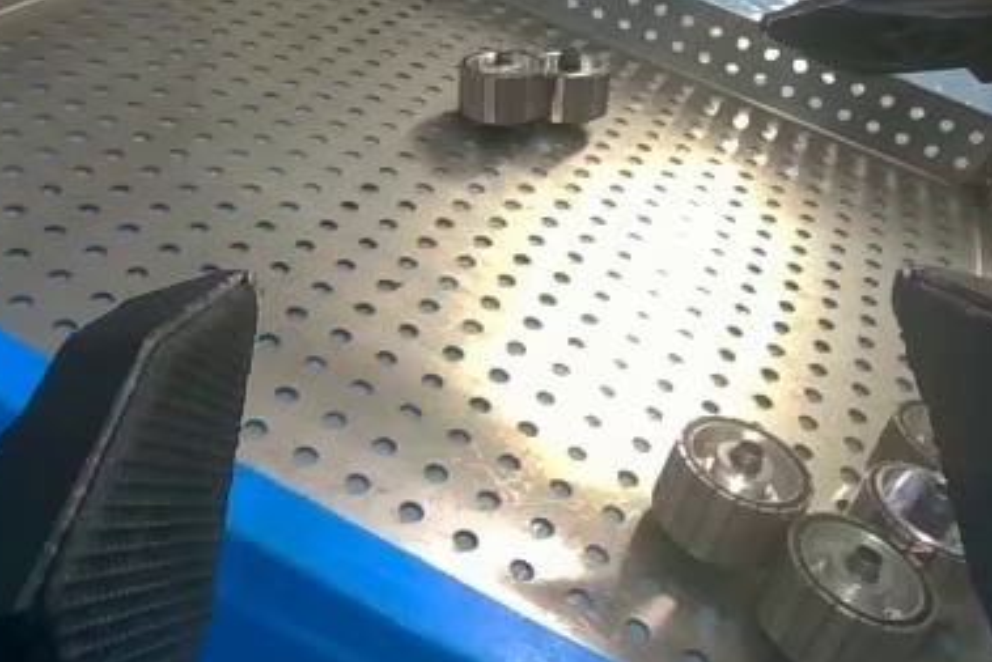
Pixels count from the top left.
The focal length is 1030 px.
**Question:** If you stood in front of the camera looking at it, would the metal roller be on your right?
**Answer:** No

**Question:** Looking at this photo's reflection in a mirror, which side of the picture is the metal roller on, left or right?
**Answer:** Left

